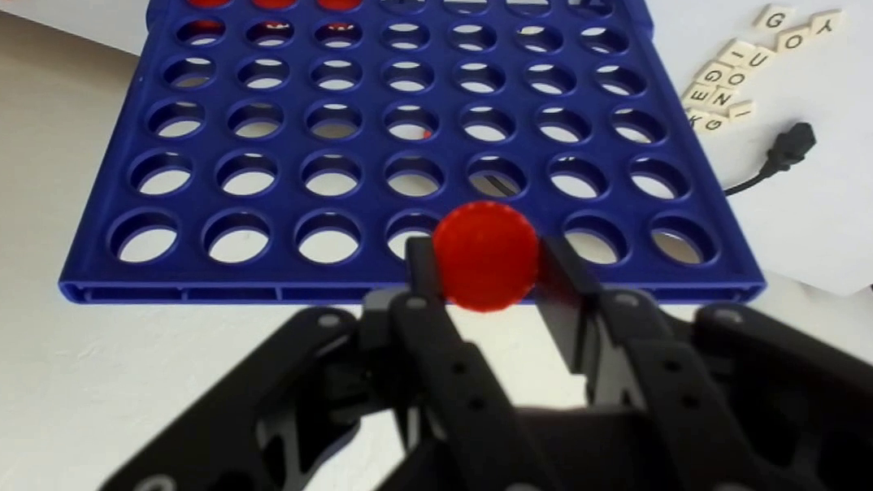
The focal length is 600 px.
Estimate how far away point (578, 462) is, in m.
0.085
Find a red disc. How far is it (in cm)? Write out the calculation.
Pixel: (484, 256)
Endpoints: (478, 201), (498, 310)
Apparent size = √((498 - 478)² + (310 - 201)²) = 111 px
Actual size ≈ 3.2 cm
Depth = focal length × actual size / apparent size = 600 × 3.2 / 111 = 17.3 cm
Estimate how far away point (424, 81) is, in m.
0.293
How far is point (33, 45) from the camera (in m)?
0.449
